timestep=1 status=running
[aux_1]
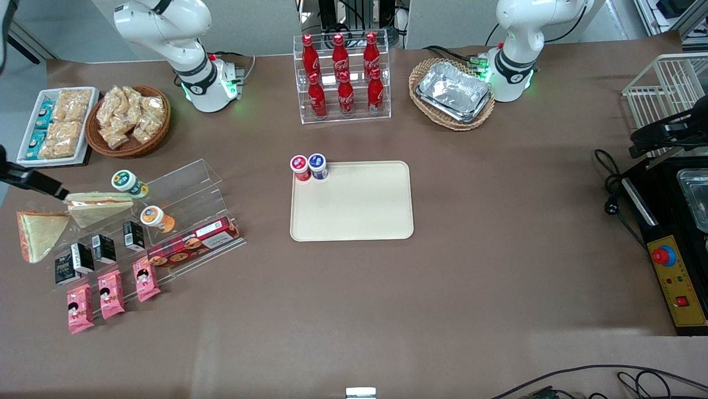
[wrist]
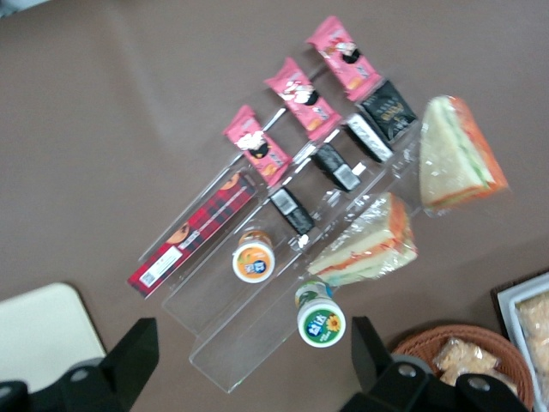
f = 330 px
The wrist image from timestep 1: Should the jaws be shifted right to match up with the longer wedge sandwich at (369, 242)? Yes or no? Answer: yes
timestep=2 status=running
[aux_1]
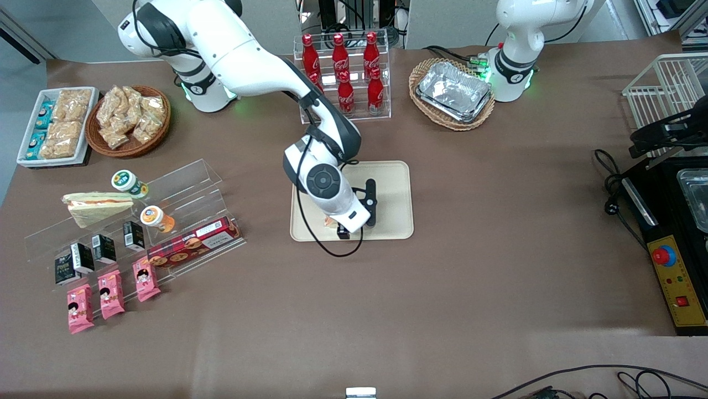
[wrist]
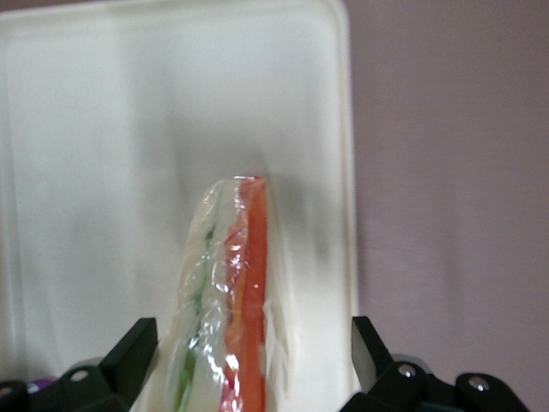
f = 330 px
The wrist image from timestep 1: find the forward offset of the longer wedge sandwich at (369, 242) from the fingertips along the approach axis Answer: about 21.2cm
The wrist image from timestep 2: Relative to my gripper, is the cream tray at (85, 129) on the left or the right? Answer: left
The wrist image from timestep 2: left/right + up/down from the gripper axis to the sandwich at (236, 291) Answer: left by 0.8cm and up by 1.8cm
